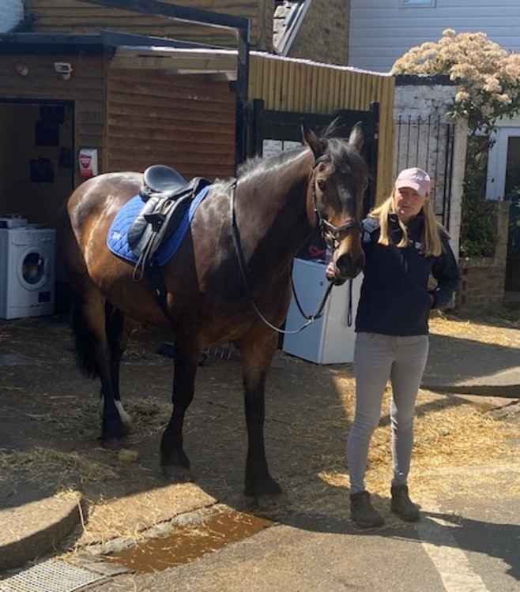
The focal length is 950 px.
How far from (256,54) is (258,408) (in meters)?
4.75

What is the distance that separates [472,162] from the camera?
13.3m

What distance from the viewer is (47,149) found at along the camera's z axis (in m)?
11.8

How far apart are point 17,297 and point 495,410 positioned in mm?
5282

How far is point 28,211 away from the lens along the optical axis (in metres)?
12.1

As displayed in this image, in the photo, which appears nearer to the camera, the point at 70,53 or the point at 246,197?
the point at 246,197

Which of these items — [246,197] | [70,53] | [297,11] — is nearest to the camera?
[246,197]

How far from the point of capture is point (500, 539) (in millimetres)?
5207

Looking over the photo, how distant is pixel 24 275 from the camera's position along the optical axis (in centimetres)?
1051

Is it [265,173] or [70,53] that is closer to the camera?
[265,173]

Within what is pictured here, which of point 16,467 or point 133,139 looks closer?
point 16,467

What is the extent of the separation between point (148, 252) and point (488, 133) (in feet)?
28.4

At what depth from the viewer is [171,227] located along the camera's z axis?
18.8 feet

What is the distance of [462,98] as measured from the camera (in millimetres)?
12242

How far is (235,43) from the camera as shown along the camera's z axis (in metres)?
12.8

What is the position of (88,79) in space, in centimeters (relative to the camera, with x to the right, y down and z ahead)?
(-176, -224, 982)

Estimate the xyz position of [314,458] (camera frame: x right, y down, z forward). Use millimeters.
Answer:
(374, 1112, 6488)

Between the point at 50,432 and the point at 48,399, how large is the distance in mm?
912

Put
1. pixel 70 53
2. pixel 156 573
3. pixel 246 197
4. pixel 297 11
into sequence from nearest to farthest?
pixel 156 573 < pixel 246 197 < pixel 70 53 < pixel 297 11

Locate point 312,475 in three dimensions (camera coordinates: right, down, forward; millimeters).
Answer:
(340, 1164, 6164)

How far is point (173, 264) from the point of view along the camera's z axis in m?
5.66

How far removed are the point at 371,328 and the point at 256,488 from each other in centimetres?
123

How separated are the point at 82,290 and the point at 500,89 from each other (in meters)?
7.70
